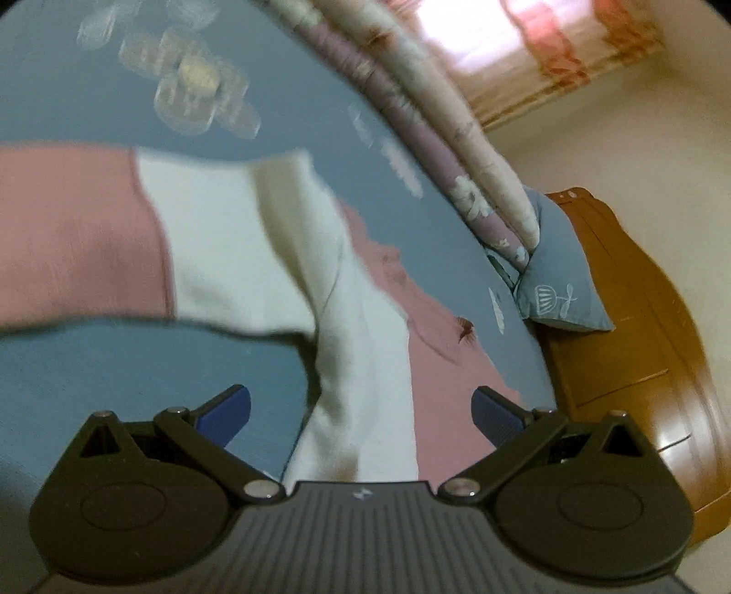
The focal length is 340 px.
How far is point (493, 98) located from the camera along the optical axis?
189.1 cm

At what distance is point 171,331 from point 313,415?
97 mm

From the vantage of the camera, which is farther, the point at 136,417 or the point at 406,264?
the point at 406,264

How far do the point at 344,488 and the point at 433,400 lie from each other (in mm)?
304

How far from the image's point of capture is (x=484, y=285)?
0.793m

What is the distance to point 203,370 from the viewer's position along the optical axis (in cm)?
16.4

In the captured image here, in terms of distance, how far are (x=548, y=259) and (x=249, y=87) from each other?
1.089m

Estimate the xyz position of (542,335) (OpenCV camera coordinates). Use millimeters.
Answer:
(699, 99, 1188)

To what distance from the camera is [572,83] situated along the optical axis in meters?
1.666

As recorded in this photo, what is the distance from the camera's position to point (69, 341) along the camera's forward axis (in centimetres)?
11.0

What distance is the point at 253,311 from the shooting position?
0.196 metres

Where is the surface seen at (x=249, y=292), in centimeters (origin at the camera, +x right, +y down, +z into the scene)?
(-6.8, -1.0, 19.9)

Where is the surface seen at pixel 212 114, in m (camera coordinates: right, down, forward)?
(-0.137, -0.180, 0.254)

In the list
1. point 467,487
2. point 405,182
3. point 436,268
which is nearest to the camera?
point 467,487

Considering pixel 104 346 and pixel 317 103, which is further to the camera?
pixel 317 103

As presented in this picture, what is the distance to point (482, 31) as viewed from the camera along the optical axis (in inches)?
59.68

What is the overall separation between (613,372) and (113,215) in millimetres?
1326

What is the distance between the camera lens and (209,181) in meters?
0.209

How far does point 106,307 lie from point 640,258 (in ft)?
5.547

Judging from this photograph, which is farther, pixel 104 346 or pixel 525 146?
pixel 525 146

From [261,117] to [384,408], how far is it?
0.320m

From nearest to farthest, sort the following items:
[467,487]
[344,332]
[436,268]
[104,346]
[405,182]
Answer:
[467,487], [104,346], [344,332], [436,268], [405,182]

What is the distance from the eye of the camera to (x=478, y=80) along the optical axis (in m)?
1.805
